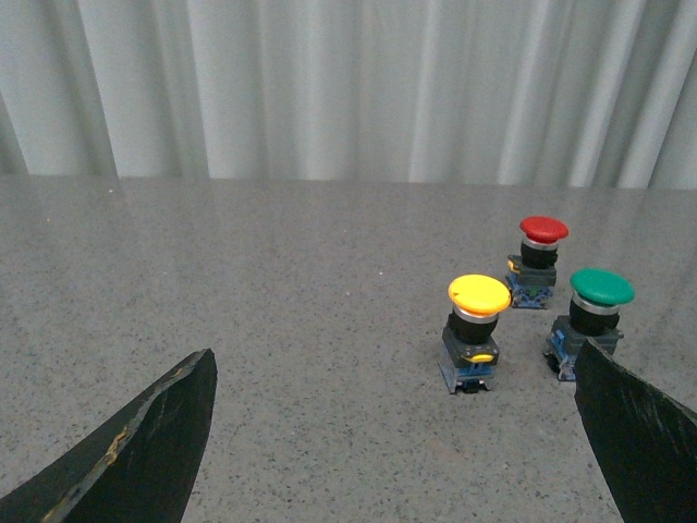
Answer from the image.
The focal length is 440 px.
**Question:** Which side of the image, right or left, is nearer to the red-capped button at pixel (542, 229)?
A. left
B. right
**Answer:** B

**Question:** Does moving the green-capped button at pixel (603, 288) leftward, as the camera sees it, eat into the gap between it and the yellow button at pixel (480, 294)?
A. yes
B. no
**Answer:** A

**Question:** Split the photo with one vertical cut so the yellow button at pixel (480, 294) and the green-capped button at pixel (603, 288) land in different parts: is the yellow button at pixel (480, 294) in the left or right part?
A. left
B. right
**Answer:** A

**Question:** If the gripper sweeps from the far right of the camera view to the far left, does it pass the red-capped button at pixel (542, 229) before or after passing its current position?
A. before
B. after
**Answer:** A

